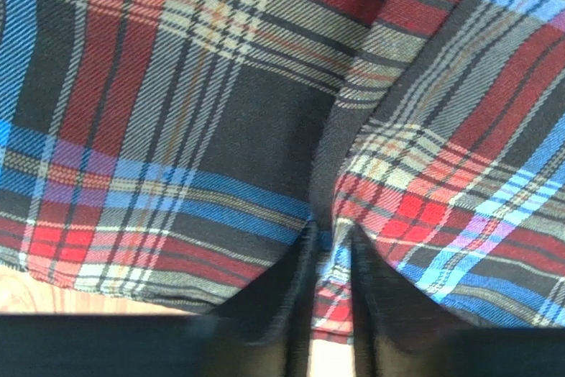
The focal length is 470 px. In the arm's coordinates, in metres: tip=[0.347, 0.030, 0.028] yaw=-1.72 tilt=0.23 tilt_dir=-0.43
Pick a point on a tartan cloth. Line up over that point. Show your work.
Tartan cloth: at (562, 119)
Where the gripper would land: (332, 215)
Offset right in the picture: about 0.073 m
Offset up in the picture: about 0.031 m
Picture right, in the arm's axes = (cos(yaw), sin(yaw)) = (cos(-1.72), sin(-1.72)) = (-0.149, -0.989)
Picture up, in the arm's axes = (-sin(yaw), cos(yaw)) = (0.989, -0.149)
Move = offset right * picture right + offset up * picture up = 0.073 * (-0.149, -0.989) + 0.031 * (0.989, -0.149) = (0.020, -0.077) m
New position = tip + move = (0.347, 0.030) + (0.020, -0.077) = (0.367, -0.047) m
Length of the move = sqrt(0.020^2 + (-0.077)^2) = 0.080 m
Lined up before the move (within 0.02 m)? 0.080 >= 0.02, so no
